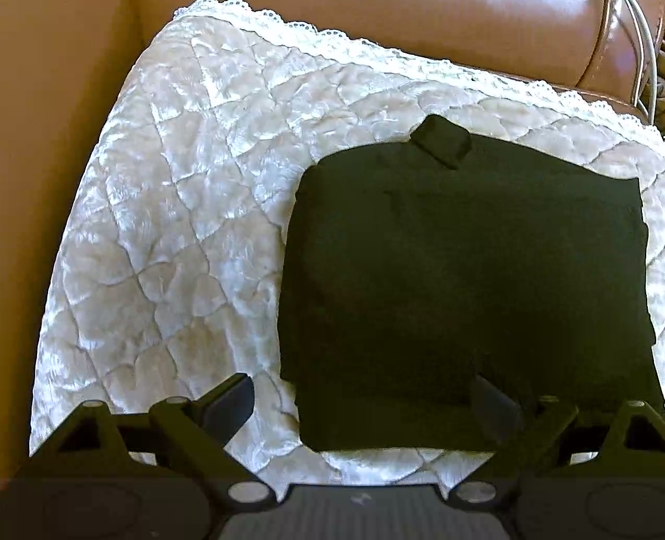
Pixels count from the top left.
What's the as-the-crow-flies distance from the point at x=474, y=236 to the point at x=93, y=73?
A. 29.5 centimetres
B. 10.0 centimetres
C. 17.2 centimetres
-> A
What's the as-the-crow-flies distance from the point at x=172, y=423 to the point at x=538, y=279?
A. 17.5 centimetres
B. 35.4 centimetres
C. 4.3 centimetres
D. 8.6 centimetres
-> A
What's the as-the-crow-flies distance from the point at x=558, y=71 to the point at x=559, y=419?
A. 16.0 centimetres
B. 32.3 centimetres
C. 132.0 centimetres
D. 65.3 centimetres
-> B
Depth order question: does the point at x=538, y=279 come after the point at x=172, y=423 going away from the camera?
A. No
B. Yes
-> B
Range to the point at x=558, y=71?
A. 12.2 centimetres
B. 26.8 centimetres
-> B
Quick one: the point at x=533, y=243 or the point at x=93, y=73, which is farther out from the camera?
A. the point at x=93, y=73
B. the point at x=533, y=243
-> A
Which of the point at x=474, y=236 and the point at x=559, y=419 is at the greater distance from the camera?
A. the point at x=559, y=419
B. the point at x=474, y=236
-> B
